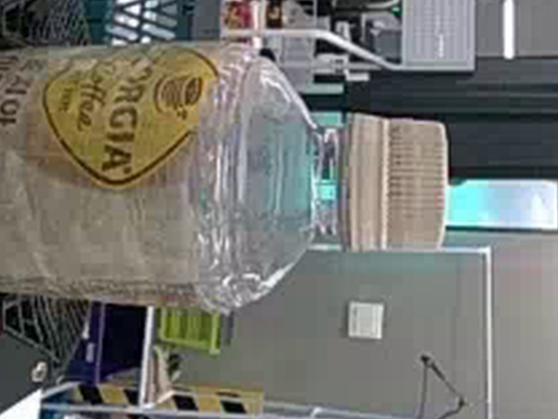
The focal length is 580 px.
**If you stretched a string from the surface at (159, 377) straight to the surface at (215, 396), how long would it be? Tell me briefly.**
Close to 26 centimetres.

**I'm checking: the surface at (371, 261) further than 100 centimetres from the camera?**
Yes.

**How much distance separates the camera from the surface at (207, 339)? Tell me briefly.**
195 centimetres or so.

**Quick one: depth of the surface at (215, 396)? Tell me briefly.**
It's about 216 centimetres away.

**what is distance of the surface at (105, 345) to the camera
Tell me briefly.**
Close to 188 centimetres.

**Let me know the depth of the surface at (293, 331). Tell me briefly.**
Its depth is about 219 centimetres.

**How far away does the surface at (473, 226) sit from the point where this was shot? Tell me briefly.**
Approximately 218 centimetres.

